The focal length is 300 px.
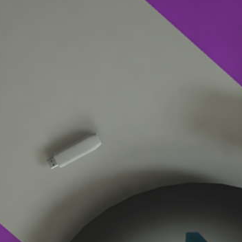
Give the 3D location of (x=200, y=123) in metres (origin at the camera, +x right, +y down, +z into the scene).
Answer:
(0.063, 0.002, 0.248)

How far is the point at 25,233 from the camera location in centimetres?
24.6

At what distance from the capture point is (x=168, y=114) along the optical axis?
9.69 inches

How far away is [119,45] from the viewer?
240mm

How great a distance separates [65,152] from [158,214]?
87 millimetres

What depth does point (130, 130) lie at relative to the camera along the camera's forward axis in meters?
0.245

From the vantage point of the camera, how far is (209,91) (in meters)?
0.247

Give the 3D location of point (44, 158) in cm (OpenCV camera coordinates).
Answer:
(-6.2, 3.1, 24.3)

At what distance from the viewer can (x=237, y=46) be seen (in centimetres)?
24.6

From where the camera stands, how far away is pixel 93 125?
0.243 meters

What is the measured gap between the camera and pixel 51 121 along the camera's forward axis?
24.1 centimetres

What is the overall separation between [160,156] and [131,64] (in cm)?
7.7

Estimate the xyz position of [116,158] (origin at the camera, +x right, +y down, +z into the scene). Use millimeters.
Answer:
(-4, 30, 246)

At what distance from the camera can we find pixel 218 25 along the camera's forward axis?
24.4cm
